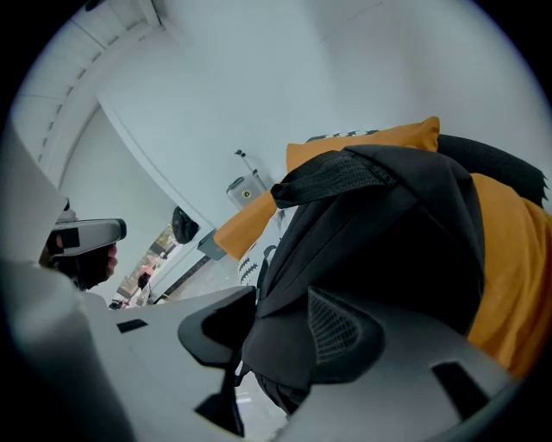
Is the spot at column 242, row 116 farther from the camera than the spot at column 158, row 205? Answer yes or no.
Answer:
No
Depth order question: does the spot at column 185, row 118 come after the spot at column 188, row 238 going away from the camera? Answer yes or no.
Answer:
No
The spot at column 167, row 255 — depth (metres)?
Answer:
1.80
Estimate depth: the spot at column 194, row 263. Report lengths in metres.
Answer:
1.83
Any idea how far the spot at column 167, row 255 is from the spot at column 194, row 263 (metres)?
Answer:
0.54
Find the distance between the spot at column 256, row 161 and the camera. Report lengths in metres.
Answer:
1.49
